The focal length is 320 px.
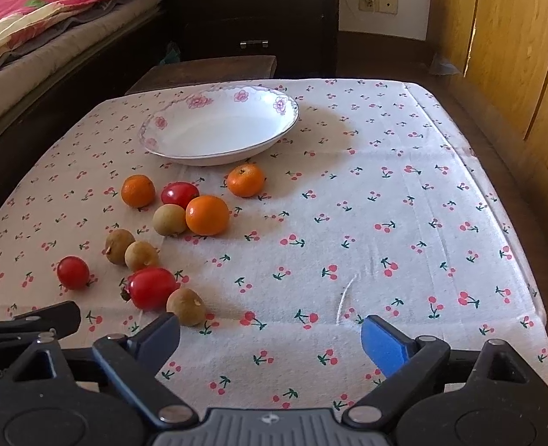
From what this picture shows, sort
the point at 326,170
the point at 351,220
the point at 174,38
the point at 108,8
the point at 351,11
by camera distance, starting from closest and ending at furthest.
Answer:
the point at 351,220 < the point at 326,170 < the point at 108,8 < the point at 174,38 < the point at 351,11

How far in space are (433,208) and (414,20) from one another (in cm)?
136.6

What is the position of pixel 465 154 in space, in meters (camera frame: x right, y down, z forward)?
(0.228, -0.084, 0.331)

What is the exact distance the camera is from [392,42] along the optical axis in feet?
4.068

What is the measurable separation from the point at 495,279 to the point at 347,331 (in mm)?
137

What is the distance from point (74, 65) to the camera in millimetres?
520

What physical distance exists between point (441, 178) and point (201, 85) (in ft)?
1.352

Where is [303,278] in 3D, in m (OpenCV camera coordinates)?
(0.022, 0.041, 0.237)

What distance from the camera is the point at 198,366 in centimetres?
19.1

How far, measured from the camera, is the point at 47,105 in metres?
0.439

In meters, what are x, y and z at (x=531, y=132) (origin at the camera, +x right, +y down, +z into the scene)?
(0.650, -0.242, 0.601)

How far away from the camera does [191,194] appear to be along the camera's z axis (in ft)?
0.923

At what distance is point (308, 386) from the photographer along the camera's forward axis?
17.9 centimetres

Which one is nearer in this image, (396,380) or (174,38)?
(396,380)

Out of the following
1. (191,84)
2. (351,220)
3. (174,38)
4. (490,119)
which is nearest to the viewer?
(351,220)

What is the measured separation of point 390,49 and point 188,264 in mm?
1442

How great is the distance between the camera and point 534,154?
0.599m

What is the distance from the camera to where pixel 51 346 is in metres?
0.073

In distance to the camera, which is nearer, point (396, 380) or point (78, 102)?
point (396, 380)

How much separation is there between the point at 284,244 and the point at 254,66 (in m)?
0.450

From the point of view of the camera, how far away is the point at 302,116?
0.417 meters

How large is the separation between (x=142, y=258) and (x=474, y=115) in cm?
110.0

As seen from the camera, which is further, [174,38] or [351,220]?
[174,38]
